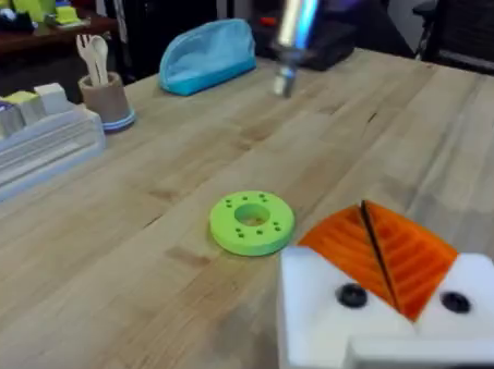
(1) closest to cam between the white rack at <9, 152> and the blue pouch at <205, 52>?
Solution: white rack
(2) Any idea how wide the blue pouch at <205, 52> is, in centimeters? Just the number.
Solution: 9.9
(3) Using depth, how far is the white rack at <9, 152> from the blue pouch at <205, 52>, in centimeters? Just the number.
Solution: 37.8
